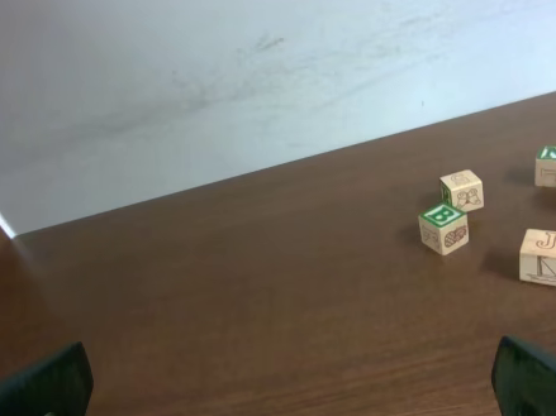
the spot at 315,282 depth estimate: 0.381m
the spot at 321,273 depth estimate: 0.390m
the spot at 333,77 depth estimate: 0.577m
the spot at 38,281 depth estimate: 0.555m
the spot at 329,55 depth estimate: 0.562m
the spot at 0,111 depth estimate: 0.624m
